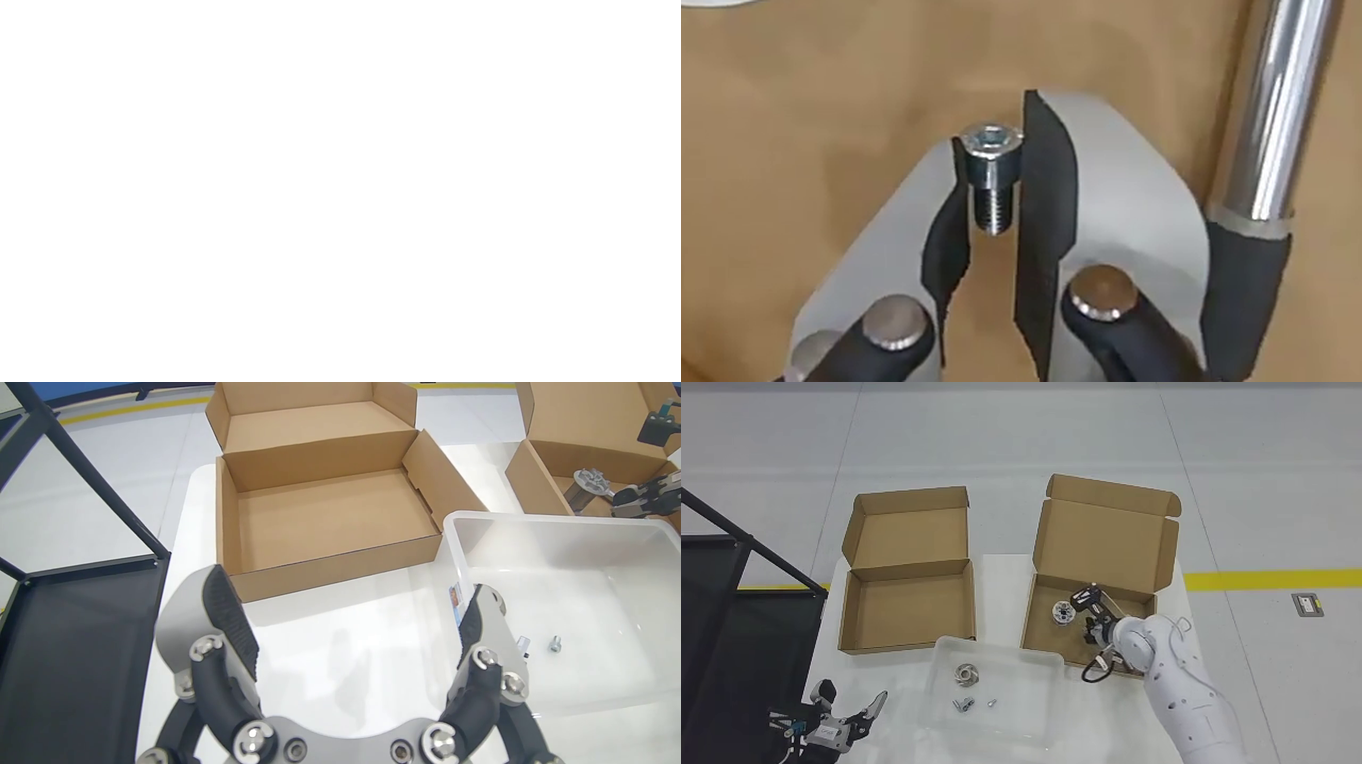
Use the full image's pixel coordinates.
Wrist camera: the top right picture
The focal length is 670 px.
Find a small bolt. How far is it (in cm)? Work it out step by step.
Location: (987, 164)
Endpoints: (988, 124), (988, 233)
Span in pixels = 233 - 124 = 109 px
Physical span: about 1.9 cm
Depth = focal length * physical span / span in pixels = 670 * 1.9 / 109 = 11.7 cm
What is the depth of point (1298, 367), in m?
0.150
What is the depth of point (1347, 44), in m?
0.130
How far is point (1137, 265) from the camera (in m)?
0.092
